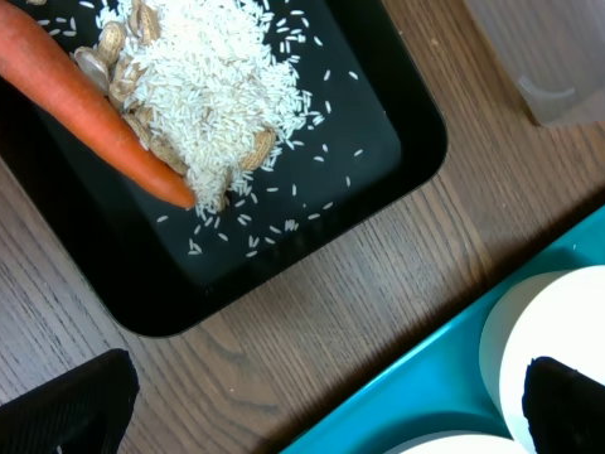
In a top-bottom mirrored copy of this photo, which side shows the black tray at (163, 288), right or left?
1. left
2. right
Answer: 1
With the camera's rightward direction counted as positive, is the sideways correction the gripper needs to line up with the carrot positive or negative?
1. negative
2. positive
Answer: 1
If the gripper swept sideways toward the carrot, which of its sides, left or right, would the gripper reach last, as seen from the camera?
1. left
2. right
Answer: 1
